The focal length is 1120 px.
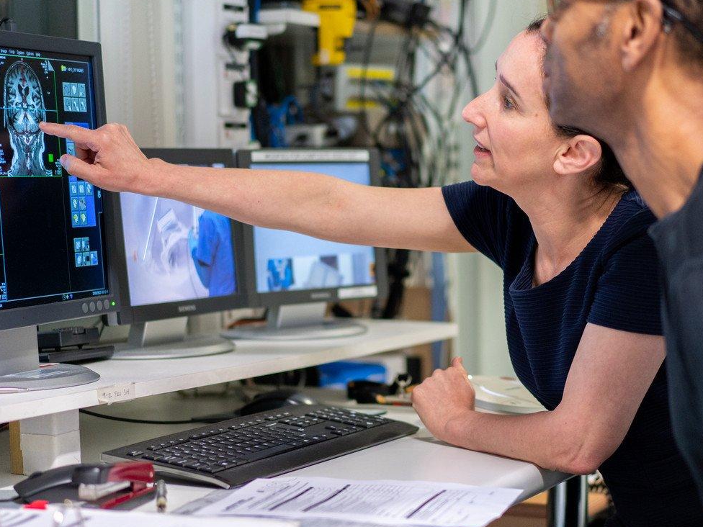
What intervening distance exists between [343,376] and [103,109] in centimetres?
108

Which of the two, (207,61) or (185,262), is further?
(207,61)

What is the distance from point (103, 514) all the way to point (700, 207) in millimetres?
658

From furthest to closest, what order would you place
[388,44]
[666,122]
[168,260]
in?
[388,44]
[168,260]
[666,122]

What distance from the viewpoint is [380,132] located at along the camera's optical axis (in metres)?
3.20

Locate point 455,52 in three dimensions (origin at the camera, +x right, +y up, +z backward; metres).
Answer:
(0.32, 0.65, -3.43)

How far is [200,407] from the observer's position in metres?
2.09

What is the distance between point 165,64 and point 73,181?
72 cm

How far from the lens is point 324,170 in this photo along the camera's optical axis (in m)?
2.25

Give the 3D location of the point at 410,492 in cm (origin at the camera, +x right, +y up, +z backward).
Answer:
(7, -27, -131)

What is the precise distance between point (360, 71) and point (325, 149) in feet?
2.81

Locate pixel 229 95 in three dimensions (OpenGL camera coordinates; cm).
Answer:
(-26, 36, -242)

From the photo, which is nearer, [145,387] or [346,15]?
[145,387]

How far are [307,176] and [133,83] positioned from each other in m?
0.61

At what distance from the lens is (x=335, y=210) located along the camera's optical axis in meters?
1.78

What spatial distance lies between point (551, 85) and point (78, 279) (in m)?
0.81

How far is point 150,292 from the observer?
192 centimetres

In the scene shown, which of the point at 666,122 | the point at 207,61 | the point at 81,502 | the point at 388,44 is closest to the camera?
the point at 666,122

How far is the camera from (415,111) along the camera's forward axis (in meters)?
3.25

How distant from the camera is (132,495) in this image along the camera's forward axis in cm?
134

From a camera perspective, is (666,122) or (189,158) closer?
(666,122)

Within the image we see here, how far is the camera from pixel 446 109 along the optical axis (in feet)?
11.3

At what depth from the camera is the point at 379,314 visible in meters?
2.89
